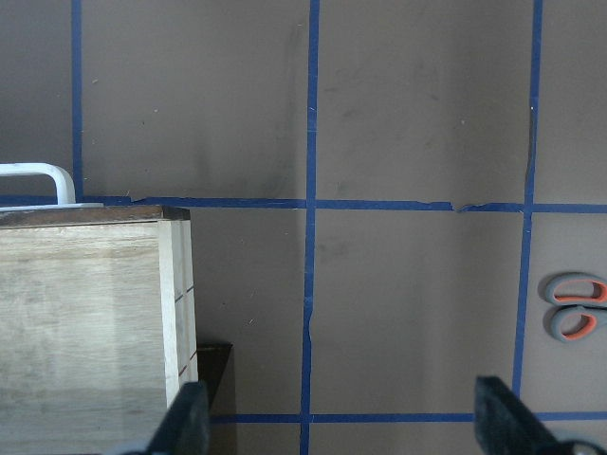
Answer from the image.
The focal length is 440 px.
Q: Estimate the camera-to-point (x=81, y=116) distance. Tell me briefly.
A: It's about 45.6 centimeters away.
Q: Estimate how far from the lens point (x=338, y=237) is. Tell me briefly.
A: Approximately 47.8 centimeters.
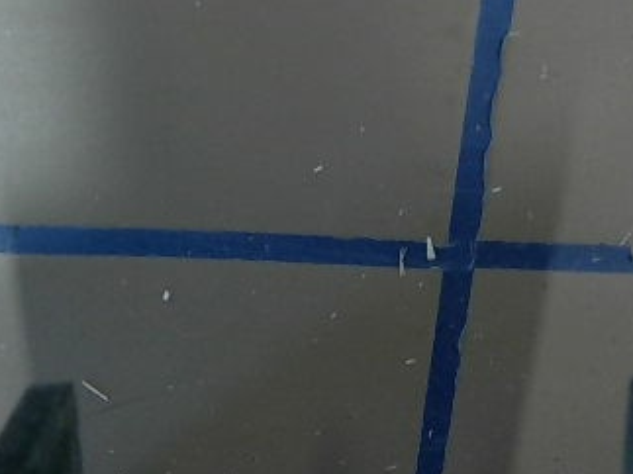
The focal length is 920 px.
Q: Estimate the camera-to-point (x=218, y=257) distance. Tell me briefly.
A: It's about 29.0 centimeters away.
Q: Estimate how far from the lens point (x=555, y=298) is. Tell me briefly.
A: Approximately 30.2 centimeters.
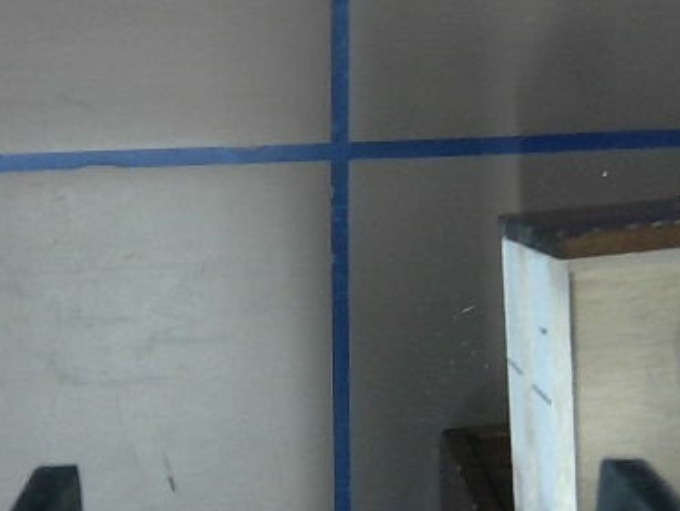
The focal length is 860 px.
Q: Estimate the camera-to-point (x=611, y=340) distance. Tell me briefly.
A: It's about 37.9 centimeters away.
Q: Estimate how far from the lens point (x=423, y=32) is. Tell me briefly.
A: Approximately 46.9 centimeters.
